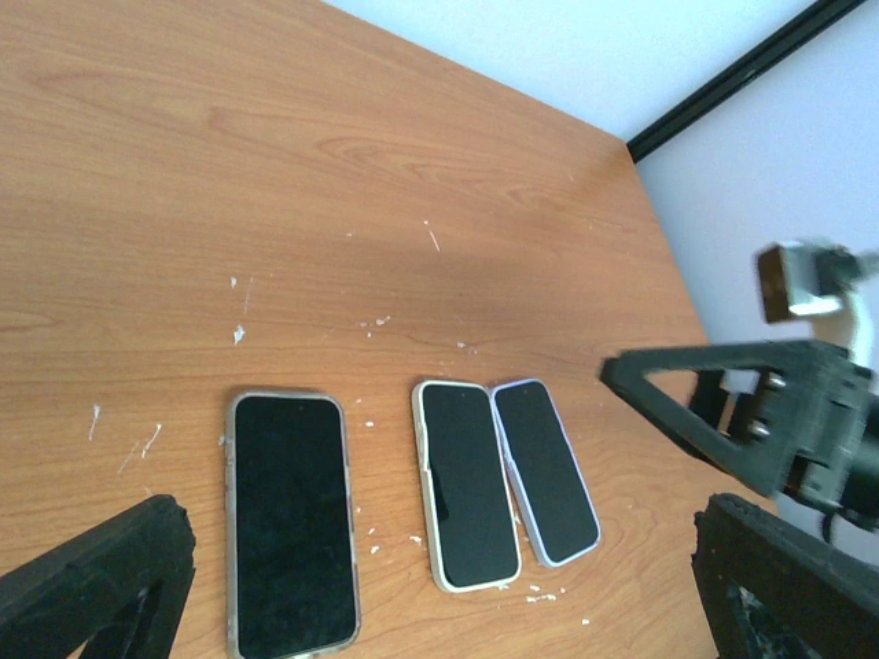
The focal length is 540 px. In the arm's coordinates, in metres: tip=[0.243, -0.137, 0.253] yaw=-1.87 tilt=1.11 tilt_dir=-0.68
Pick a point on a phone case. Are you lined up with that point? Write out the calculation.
Phone case: pixel (434, 542)
Where the gripper would land if lowered vertically: (145, 609)
Offset right in the picture ≈ 0.169 m
Offset up in the picture ≈ 0.048 m
Picture right, in the arm's axes = (cos(yaw), sin(yaw)) = (cos(-1.87), sin(-1.87)) = (-0.295, -0.956)
Picture up, in the arm's axes = (-sin(yaw), cos(yaw)) = (0.956, -0.295)
Move = offset right × picture right + offset up × picture up = 0.169 × (-0.295, -0.956) + 0.048 × (0.956, -0.295) = (-0.004, -0.176) m
Target = tip + move = (0.243, -0.137) + (-0.004, -0.176) = (0.239, -0.313) m
Length of the move = √((-0.004)² + (-0.176)²) = 0.176 m
Lined up (within 0.02 m)? 0.176 ≥ 0.02, so no
